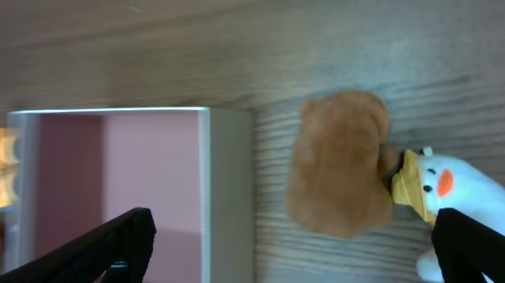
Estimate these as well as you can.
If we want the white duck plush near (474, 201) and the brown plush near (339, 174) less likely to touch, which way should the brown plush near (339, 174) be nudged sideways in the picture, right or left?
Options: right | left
left
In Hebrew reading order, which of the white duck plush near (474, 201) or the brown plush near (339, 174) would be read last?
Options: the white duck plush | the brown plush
the brown plush
